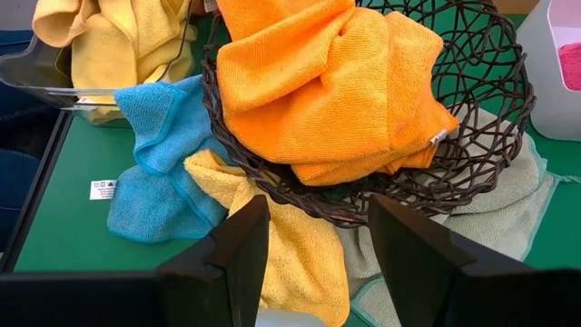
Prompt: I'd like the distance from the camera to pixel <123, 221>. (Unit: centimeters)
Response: That's 30.4 centimeters.

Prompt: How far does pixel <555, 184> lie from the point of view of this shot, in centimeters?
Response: It's 34.7 centimeters away.

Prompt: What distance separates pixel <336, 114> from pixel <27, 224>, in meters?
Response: Just about 0.372 meters.

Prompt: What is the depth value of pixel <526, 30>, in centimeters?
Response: About 39.5 centimeters.

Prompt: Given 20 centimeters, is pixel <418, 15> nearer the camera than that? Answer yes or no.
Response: no

